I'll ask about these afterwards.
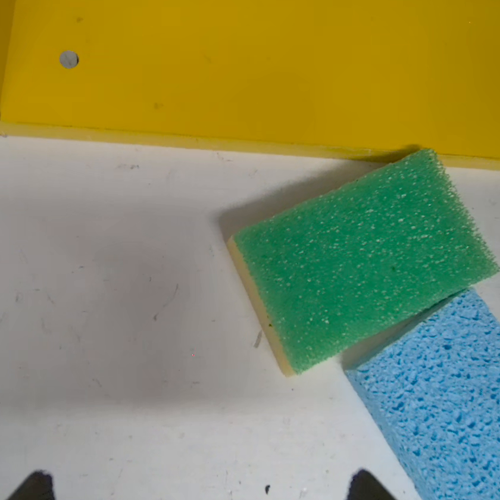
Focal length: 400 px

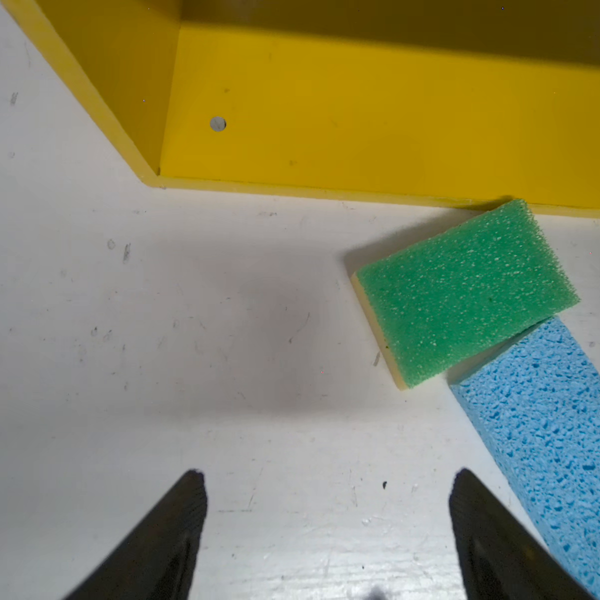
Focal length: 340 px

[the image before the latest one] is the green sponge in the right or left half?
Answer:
right
